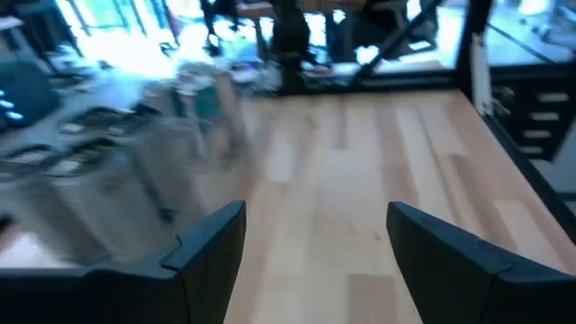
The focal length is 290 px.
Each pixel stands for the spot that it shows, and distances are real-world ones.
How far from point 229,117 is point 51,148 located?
255 mm

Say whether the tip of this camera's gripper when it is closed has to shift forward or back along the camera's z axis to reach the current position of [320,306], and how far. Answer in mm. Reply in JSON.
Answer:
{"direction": "forward", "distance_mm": 173}

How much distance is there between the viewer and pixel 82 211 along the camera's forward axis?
0.25 meters

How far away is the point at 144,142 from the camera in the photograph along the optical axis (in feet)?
0.91

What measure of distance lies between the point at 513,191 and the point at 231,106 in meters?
0.42

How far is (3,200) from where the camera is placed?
0.24 metres

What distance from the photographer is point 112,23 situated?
3978 millimetres

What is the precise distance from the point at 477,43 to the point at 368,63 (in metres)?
0.20

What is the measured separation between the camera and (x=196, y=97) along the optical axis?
40.8 cm

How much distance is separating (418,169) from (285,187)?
19.7cm

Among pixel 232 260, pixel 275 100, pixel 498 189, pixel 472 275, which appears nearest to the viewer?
pixel 472 275

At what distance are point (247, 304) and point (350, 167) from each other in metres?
0.25

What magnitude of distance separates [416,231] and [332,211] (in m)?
0.30

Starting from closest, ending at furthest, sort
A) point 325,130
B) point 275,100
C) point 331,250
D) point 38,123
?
1. point 331,250
2. point 325,130
3. point 275,100
4. point 38,123

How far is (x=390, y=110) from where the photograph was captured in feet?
1.89

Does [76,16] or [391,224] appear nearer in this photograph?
[391,224]

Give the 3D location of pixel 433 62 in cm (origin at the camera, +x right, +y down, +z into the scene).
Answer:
(32.7, -23.5, 66.3)

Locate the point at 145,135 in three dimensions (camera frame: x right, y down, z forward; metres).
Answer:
(-0.139, -0.028, 0.278)

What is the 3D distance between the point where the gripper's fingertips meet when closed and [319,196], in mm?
297

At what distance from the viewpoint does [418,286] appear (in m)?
0.09

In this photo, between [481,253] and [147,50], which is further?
[147,50]

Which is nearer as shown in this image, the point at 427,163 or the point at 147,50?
the point at 427,163

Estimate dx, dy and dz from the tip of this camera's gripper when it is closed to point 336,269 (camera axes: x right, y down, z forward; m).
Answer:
(0.038, 0.093, 0.202)

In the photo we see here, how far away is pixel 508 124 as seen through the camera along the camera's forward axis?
2.056 ft

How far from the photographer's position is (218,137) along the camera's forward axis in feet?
1.49

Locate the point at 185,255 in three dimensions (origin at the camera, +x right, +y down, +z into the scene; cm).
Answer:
(-2.4, 2.0, 6.5)

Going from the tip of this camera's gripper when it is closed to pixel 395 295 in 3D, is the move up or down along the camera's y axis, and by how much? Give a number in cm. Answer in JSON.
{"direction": "down", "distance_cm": 10.8}
